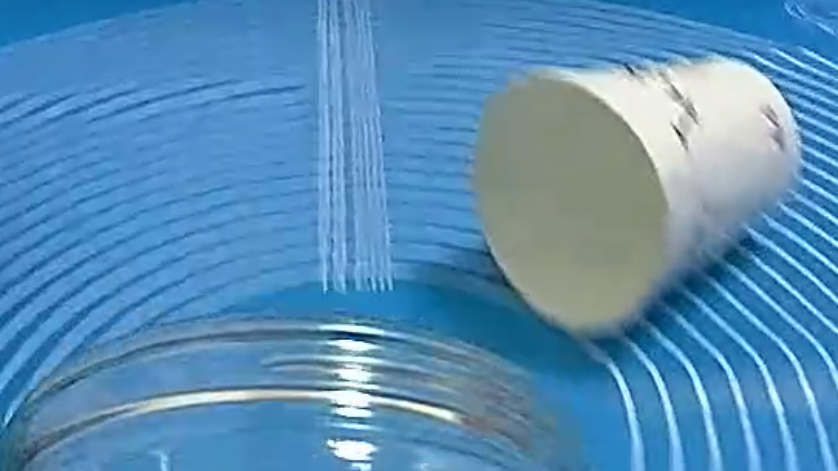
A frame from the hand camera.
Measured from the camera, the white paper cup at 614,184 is 0.279 meters away.
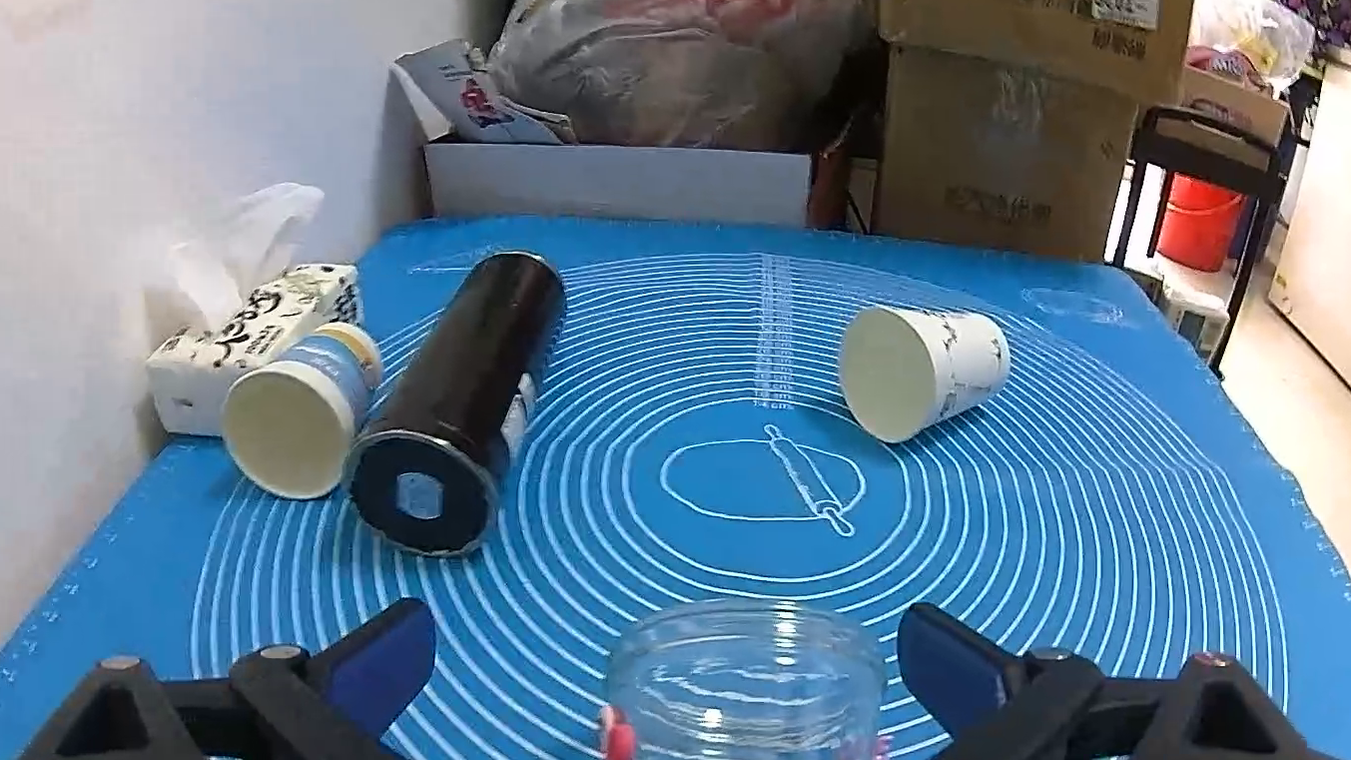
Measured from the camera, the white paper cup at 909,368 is 0.357 meters away.
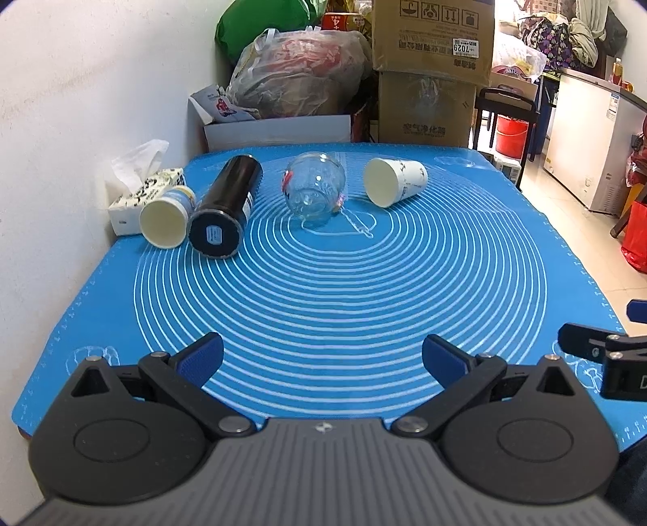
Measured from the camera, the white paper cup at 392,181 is 0.391 meters away.
